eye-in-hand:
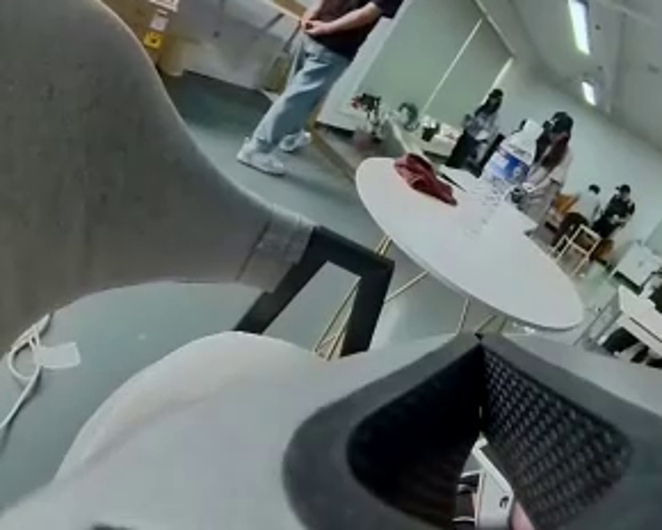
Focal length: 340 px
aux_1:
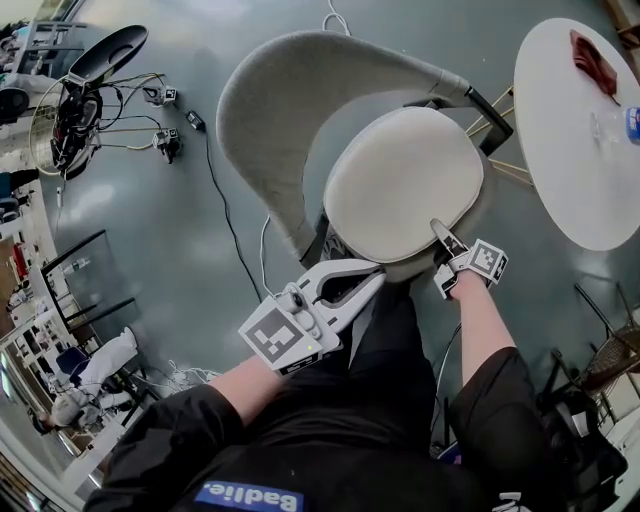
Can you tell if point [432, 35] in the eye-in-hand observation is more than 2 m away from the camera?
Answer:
Yes
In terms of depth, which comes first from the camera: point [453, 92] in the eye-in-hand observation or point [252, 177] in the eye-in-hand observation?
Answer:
point [252, 177] in the eye-in-hand observation
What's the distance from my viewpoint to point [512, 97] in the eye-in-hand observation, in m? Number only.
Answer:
4.05
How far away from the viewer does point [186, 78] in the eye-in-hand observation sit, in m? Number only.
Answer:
2.63
